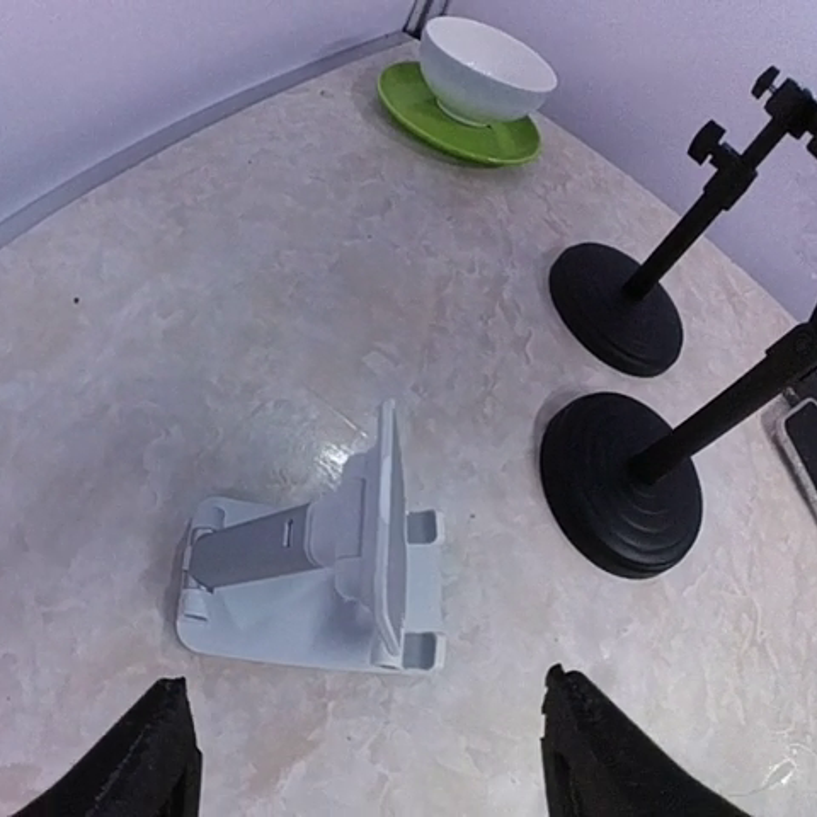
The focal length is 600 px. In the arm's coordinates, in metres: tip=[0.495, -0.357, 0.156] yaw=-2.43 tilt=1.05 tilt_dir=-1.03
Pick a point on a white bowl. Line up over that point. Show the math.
White bowl: at (487, 80)
Going straight down, the gripper lands at: (265, 731)
Error right in the picture: about 0.122 m
Error up in the picture: about 0.417 m
Picture right, in the arm's axes = (cos(yaw), sin(yaw)) = (cos(-2.43), sin(-2.43)) = (-0.757, -0.653)
Picture up, in the arm's axes = (-sin(yaw), cos(yaw)) = (0.653, -0.757)
Move = error right * picture right + error up * picture up = 0.122 * (-0.757, -0.653) + 0.417 * (0.653, -0.757) = (0.180, -0.395) m
Goal = tip + move = (0.495, -0.357) + (0.180, -0.395) = (0.675, -0.752) m
Distance to move = sqrt(0.180^2 + (-0.395)^2) = 0.434 m
Lined up before the move (within 0.02 m)? 0.434 >= 0.02, so no
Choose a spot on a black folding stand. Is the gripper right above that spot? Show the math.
Black folding stand: at (611, 302)
Going straight down, the gripper lands at: (265, 731)
Error right in the picture: about 0.213 m
Error up in the picture: about 0.256 m
Picture right, in the arm's axes = (cos(yaw), sin(yaw)) = (cos(-2.43), sin(-2.43)) = (-0.757, -0.653)
Picture up, in the arm's axes = (-sin(yaw), cos(yaw)) = (0.653, -0.757)
Move = error right * picture right + error up * picture up = 0.213 * (-0.757, -0.653) + 0.256 * (0.653, -0.757) = (0.006, -0.333) m
Goal = tip + move = (0.495, -0.357) + (0.006, -0.333) = (0.501, -0.690) m
Distance to move = sqrt(0.006^2 + (-0.333)^2) = 0.333 m
Lined up (within 0.02 m)? 0.333 >= 0.02, so no
